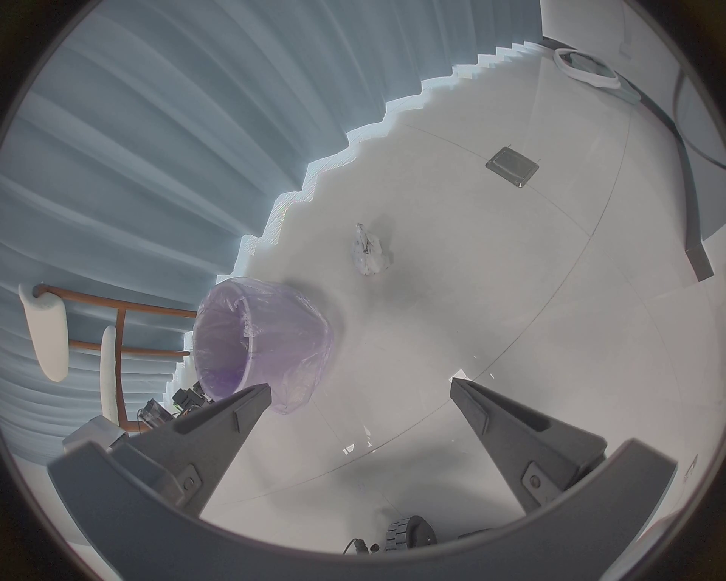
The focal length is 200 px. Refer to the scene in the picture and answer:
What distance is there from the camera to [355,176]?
59.4 cm

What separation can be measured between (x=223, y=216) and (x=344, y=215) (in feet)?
1.285

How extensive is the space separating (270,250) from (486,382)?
2.474 feet

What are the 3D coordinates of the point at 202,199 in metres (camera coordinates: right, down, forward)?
(-0.452, -0.256, 0.426)

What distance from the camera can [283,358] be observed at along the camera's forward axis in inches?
12.07

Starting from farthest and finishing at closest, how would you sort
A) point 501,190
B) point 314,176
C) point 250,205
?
point 314,176 > point 250,205 > point 501,190

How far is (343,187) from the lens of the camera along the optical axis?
0.602m

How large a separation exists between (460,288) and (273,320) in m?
0.373

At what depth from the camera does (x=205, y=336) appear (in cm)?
35.4

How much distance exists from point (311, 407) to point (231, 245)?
25.40 inches

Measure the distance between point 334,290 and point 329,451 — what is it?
43.0 cm

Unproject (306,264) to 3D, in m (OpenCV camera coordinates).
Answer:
(-0.171, -0.081, 0.582)

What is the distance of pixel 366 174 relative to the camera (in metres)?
0.578

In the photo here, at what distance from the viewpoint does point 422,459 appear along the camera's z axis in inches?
13.22

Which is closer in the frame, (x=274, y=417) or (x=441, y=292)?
(x=441, y=292)

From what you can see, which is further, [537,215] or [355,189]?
[355,189]

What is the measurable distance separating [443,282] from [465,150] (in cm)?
41.8

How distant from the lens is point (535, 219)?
0.356m

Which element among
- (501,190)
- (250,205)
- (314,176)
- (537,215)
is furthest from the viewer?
(314,176)

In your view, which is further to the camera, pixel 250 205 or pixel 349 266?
pixel 250 205

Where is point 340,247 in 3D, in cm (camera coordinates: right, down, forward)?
(-6.3, -12.1, 54.5)

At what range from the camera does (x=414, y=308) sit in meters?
0.427

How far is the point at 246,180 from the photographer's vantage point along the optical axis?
1.801 ft
